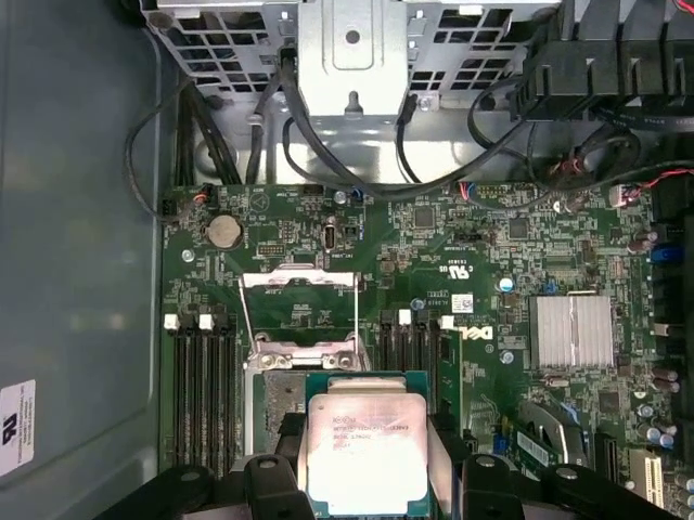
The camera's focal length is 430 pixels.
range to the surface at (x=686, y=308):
24.6 cm
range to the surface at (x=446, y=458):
12.1 cm
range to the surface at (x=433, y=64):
24.7 cm
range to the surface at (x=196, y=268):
26.6 cm
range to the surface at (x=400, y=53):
18.9 cm
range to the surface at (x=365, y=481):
15.1 cm
